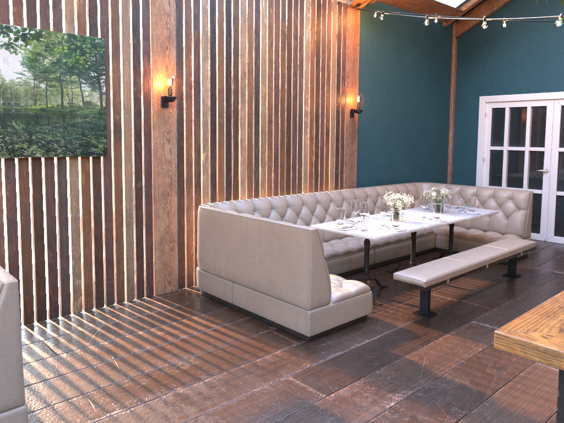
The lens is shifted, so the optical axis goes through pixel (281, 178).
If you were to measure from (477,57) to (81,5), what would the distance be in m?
6.21

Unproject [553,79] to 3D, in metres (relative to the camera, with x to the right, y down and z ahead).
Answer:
(3.95, -1.44, 7.09)

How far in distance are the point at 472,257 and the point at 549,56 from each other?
162 inches

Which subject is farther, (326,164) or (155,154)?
(326,164)

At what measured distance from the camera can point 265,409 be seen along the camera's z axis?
8.98 feet

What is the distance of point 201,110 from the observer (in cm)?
491

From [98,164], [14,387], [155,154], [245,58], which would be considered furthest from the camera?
[245,58]

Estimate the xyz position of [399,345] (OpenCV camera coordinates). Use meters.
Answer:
(0.87, 1.23, 3.60)

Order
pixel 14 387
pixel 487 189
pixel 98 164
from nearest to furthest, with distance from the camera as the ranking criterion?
1. pixel 14 387
2. pixel 98 164
3. pixel 487 189

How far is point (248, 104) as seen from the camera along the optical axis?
5278 mm

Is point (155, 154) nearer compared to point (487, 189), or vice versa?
point (155, 154)

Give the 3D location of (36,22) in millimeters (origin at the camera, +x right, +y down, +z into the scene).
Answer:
(-1926, -1220, 3816)

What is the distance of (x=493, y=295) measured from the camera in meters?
4.77

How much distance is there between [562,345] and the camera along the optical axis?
1.26 meters

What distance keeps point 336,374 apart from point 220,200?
243cm

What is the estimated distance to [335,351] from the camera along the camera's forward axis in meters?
3.48

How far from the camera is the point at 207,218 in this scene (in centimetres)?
454

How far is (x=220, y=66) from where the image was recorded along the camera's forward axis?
5.00 m

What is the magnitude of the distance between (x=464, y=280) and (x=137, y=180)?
3561mm

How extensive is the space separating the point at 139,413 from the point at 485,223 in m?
5.27

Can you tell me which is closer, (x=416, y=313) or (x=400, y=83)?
(x=416, y=313)

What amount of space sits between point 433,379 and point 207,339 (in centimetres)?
163

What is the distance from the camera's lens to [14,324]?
7.38 ft
